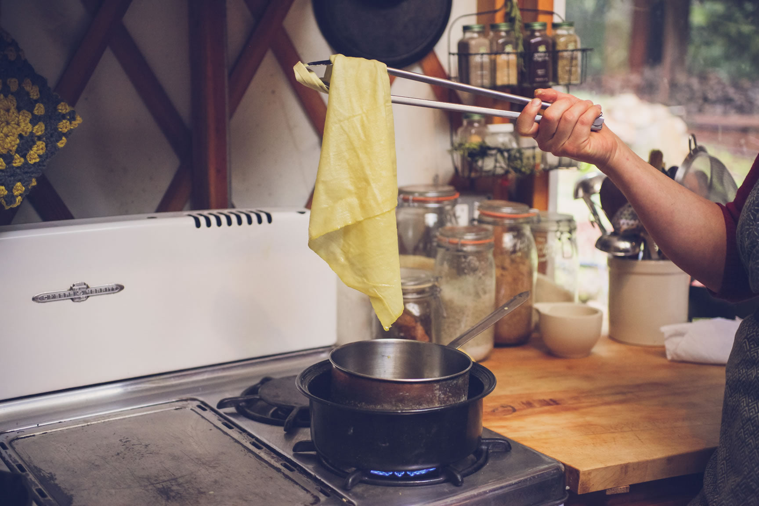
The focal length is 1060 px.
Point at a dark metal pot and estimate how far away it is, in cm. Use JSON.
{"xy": [393, 427], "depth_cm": 109.0}
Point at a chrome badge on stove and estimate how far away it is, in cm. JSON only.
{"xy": [78, 293], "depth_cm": 127.3}
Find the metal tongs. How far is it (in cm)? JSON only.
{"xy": [465, 89], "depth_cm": 110.7}
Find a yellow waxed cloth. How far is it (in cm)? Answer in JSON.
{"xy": [357, 182], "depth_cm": 108.2}
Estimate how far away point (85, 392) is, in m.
1.302
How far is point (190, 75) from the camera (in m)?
1.546
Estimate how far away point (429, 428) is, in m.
1.099
